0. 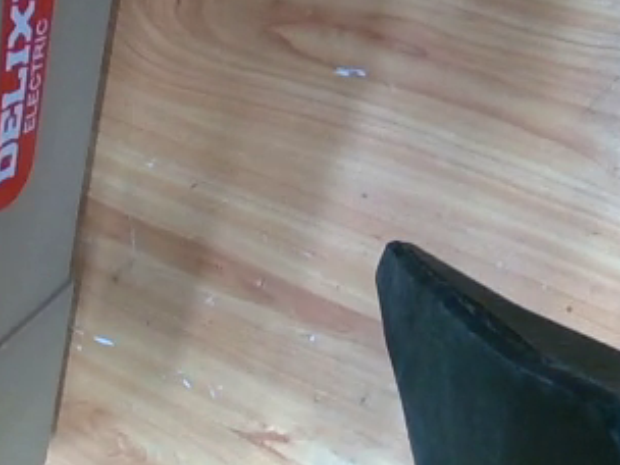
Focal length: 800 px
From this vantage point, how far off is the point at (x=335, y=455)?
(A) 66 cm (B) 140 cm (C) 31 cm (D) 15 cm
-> C
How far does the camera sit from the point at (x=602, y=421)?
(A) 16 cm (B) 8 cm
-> B
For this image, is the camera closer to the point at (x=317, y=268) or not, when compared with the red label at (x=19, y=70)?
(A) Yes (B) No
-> B
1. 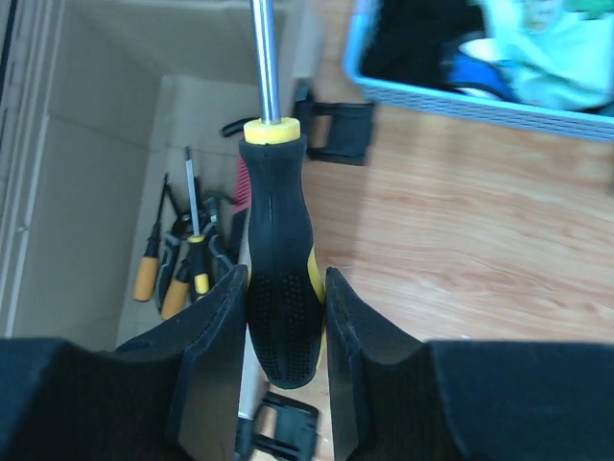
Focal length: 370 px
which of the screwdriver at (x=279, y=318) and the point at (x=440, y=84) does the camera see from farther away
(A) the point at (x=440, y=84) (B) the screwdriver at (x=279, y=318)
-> A
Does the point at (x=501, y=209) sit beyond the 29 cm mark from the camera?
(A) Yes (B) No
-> A
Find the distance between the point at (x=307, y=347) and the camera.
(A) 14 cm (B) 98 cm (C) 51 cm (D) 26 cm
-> A
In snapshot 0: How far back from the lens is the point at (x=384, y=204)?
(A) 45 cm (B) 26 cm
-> B
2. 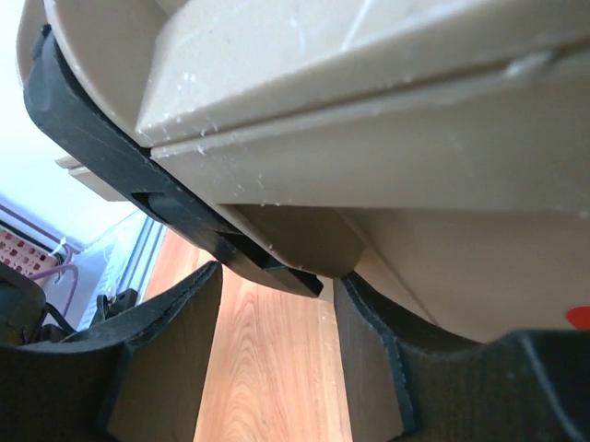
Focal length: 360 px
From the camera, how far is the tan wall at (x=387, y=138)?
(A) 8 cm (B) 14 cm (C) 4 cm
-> C
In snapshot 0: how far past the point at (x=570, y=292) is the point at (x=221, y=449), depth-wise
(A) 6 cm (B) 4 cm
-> A
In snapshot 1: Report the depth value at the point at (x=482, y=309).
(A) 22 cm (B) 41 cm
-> B
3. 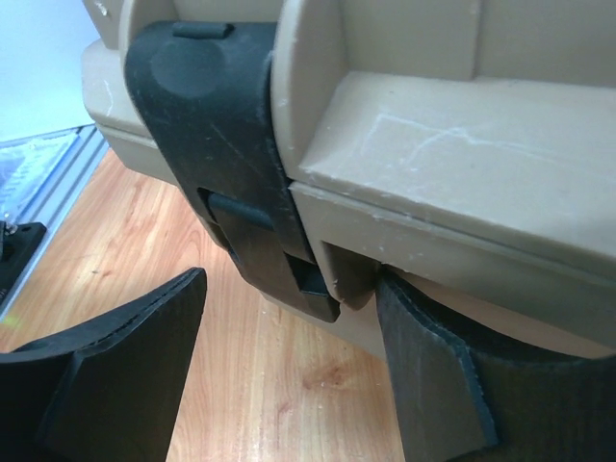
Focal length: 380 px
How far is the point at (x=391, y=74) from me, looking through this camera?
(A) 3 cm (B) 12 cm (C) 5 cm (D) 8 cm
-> D
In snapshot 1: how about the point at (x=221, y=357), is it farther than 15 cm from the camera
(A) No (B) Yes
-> A
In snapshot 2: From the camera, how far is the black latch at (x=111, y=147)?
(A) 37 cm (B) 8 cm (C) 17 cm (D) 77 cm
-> B
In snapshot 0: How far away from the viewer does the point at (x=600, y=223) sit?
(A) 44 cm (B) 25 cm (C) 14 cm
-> B
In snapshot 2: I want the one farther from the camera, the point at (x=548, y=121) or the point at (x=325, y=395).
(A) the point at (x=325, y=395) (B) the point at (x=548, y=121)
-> A
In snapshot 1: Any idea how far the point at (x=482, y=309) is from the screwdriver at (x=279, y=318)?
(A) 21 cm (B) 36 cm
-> B
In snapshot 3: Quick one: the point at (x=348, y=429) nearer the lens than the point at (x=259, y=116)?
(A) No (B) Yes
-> A
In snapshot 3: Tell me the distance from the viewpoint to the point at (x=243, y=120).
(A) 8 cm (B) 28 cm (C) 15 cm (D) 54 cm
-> A
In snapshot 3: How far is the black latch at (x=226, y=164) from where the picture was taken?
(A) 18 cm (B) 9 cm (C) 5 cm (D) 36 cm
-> B
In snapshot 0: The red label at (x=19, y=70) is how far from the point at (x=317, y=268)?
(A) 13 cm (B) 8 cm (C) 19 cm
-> A
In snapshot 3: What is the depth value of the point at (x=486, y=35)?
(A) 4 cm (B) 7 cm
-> B
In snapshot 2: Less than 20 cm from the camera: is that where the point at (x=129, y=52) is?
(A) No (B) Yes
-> B
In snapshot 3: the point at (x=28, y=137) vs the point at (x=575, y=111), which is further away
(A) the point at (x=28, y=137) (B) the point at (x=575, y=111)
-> A
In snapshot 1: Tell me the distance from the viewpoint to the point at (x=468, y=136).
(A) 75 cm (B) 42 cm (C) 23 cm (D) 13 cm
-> B
